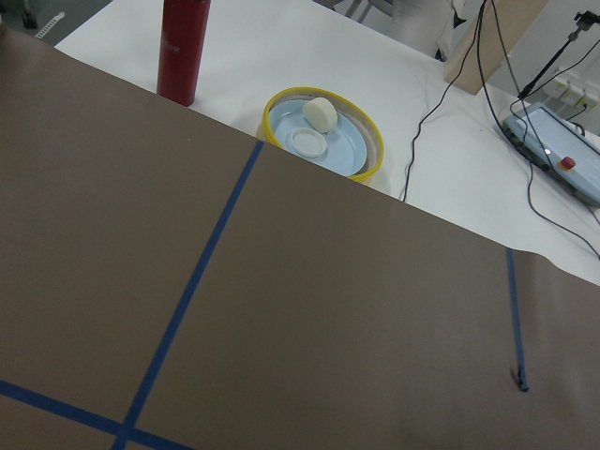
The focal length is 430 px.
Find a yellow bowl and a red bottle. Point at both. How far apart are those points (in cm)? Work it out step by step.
Yellow bowl: pixel (352, 112), depth ≈ 80.6 cm
Red bottle: pixel (184, 16), depth ≈ 62.0 cm
Difference across the image ≈ 27.8 cm
Depth difference = 80.6 - 62.0 = 18.6 cm
Straight-line distance = √(difference across the image² + depth difference²) = √(27.8² + 18.6²) = 33.4 cm
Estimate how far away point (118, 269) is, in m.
0.446
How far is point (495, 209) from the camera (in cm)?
87.6
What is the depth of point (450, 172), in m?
0.900
